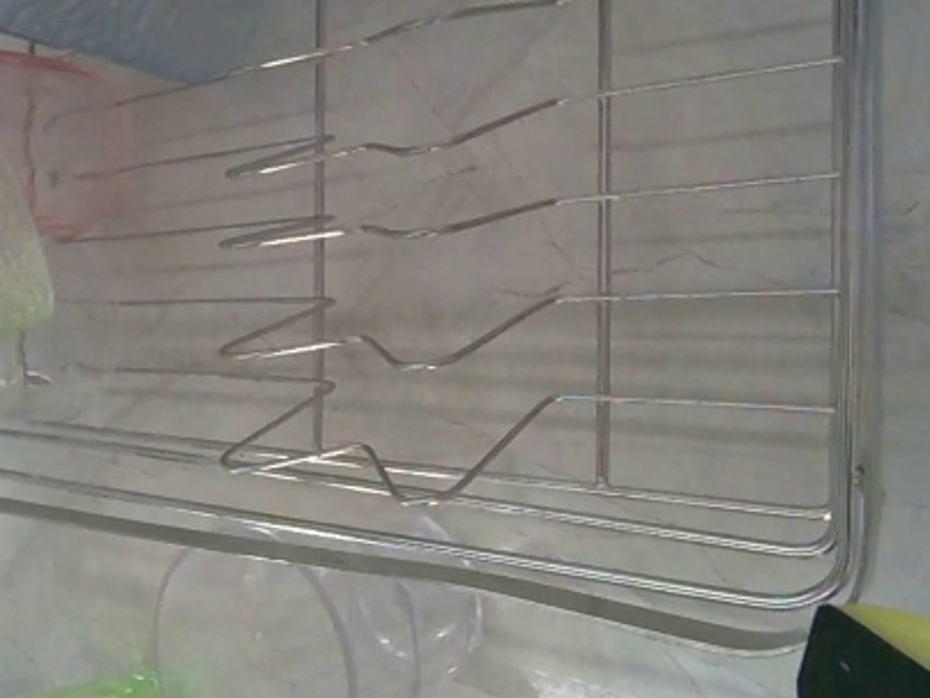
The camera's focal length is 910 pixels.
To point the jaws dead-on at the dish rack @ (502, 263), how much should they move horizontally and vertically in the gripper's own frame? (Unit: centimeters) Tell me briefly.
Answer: Move 5.4 cm right and 5.2 cm down.
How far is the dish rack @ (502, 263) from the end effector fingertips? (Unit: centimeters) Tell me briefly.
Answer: 23.8 cm, roughly.
